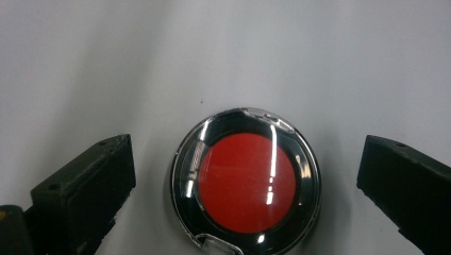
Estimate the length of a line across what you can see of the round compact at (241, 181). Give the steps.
Real size ≈ 6.2 cm
Opposite edges: (170, 181), (319, 181)
Size in the image = 319 − 170 = 149 px
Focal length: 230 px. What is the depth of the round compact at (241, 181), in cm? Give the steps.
Distance = focal length × real size / size in the image = 230 × 6.2 / 149 = 9.6 cm
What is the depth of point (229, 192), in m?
0.094
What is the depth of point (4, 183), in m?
0.100
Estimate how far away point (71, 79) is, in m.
0.114
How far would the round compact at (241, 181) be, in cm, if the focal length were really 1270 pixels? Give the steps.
Distance = focal length × real size / size in the image = 1270 × 6.2 / 149 = 52.8 cm
